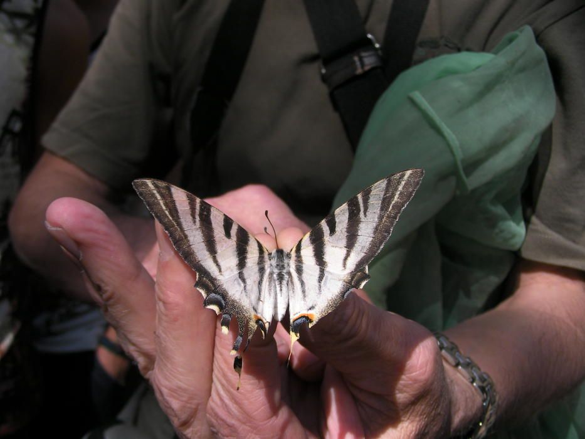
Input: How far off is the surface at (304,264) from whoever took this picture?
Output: 36.2 cm from the camera.
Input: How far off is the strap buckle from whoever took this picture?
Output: 46.3 cm from the camera.
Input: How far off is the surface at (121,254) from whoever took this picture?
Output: 38.6 cm from the camera.
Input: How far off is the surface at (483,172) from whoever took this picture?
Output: 40.0 cm from the camera.
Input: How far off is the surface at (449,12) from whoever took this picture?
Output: 44.9 cm from the camera.
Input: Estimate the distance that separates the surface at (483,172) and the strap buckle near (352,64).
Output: Roughly 12.3 cm.
